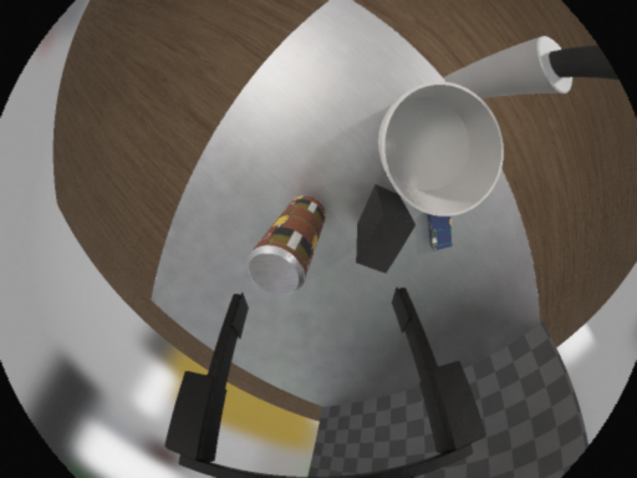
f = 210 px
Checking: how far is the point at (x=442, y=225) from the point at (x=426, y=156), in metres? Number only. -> 0.09
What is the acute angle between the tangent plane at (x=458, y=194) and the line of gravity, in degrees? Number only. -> 3
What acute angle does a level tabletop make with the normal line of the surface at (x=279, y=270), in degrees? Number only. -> 90
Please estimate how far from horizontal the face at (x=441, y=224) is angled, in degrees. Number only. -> 0
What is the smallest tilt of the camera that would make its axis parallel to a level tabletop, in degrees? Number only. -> 59
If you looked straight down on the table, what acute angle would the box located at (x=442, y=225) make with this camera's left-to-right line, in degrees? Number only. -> 70
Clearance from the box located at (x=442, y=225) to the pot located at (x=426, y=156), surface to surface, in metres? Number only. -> 0.02
